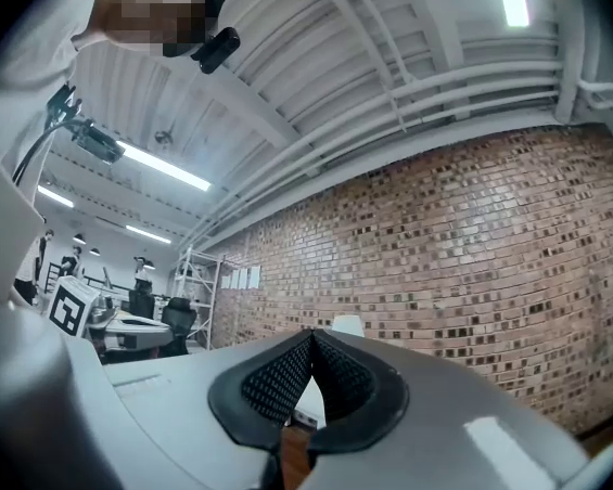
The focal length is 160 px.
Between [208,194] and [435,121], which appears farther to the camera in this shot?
[208,194]

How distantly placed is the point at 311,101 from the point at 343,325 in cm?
196.2

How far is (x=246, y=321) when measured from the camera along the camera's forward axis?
6.177ft

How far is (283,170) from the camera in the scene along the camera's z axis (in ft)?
5.52

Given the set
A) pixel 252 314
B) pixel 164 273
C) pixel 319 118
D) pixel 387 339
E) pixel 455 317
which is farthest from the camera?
pixel 164 273

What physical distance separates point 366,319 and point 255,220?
2119 millimetres

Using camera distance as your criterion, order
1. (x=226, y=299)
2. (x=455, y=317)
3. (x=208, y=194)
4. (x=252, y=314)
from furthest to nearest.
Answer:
(x=208, y=194) > (x=226, y=299) > (x=252, y=314) > (x=455, y=317)

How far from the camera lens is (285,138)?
1.47 metres

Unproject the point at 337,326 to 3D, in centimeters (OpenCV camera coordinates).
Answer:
(17.3, 45.7, 83.5)

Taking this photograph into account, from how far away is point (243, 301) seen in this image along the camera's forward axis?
2051 millimetres

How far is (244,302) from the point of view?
79.67 inches

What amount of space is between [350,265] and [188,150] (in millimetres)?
2572

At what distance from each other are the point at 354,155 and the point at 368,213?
0.80 metres

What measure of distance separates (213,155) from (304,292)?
2196mm

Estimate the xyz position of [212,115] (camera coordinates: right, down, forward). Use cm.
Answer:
(-106.9, -146.1, 141.3)

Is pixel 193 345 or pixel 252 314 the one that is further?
pixel 193 345

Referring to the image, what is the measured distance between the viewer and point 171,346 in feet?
4.12

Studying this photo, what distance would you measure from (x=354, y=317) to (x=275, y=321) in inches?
40.97

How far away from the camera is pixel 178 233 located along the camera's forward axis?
442.3 centimetres

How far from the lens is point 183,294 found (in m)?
2.35

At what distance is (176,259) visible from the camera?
15.043 feet

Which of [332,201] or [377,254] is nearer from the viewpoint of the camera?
[377,254]

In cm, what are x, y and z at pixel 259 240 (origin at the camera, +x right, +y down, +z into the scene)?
(-65.6, -7.0, 224.2)
